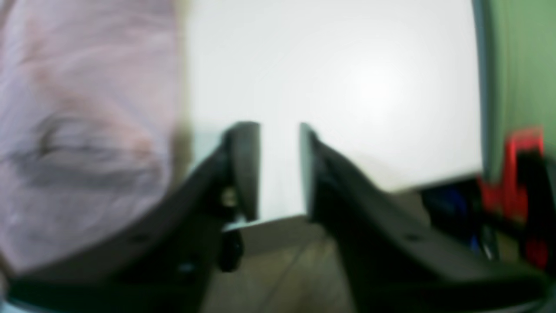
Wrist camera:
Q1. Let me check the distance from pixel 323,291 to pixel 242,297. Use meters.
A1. It's about 0.330 m.

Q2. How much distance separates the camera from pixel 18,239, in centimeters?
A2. Close to 15.9 cm.

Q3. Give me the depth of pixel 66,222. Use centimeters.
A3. Pixel 66,222 sits about 15.8 cm away.

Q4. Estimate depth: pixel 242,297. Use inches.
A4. 37.5 in from the camera.

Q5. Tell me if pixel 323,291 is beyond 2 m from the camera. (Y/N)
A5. N

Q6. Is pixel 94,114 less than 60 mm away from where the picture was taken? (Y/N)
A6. N

